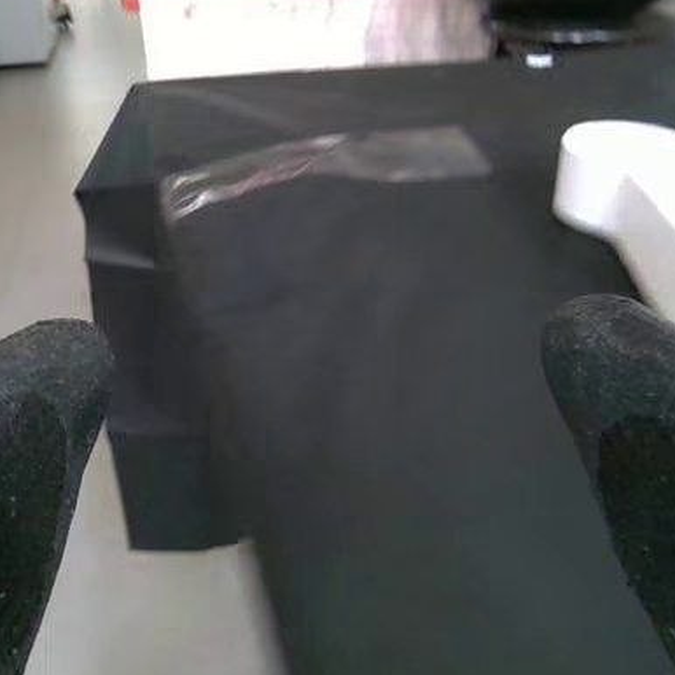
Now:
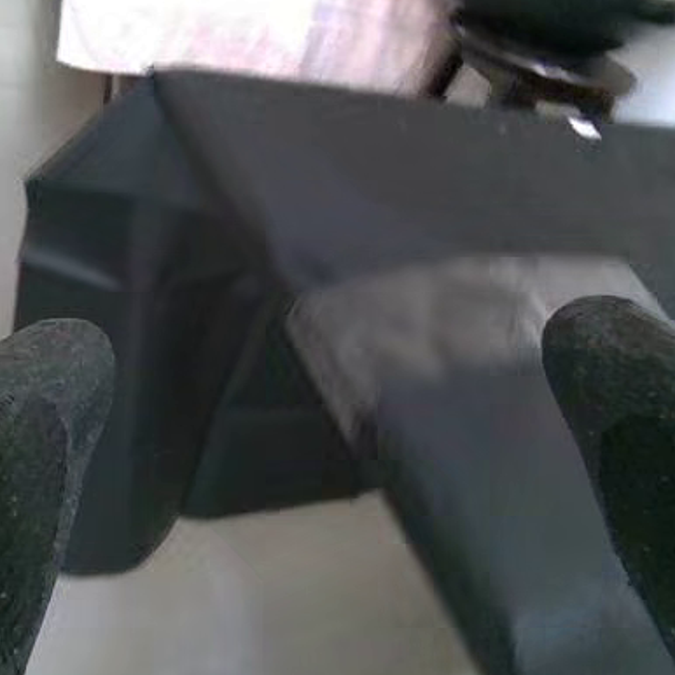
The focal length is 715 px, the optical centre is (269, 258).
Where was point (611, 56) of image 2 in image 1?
[652, 7]
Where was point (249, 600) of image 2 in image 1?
hidden
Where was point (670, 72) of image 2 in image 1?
out of view
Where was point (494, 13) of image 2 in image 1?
out of view
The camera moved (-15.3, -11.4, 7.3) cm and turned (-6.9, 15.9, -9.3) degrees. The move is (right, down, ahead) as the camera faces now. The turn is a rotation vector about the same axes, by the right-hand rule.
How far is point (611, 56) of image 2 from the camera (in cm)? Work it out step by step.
In image 1: (652, 7)
Lens distortion: small
Corrected for the turn = (652, 7) rotated by (6.9, -15.9, 9.3) degrees = (474, -14)
Shift in x = 474 − 611 = -137 px
Pixels from centre = 474 − 269 = 205 px
Depth = (focal length × move right − pixels from centre × move ahead) ÷ shift = (715 × (-15.3) − 205 × 7.3) ÷ (-137) = (-10939.5 − 1496.5) ÷ (-137) = -12436 ÷ (-137) = 90.8 cm
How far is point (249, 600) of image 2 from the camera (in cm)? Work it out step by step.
In image 1: hidden, so can't triangulate
Depth by eye ≈ 86.0 cm
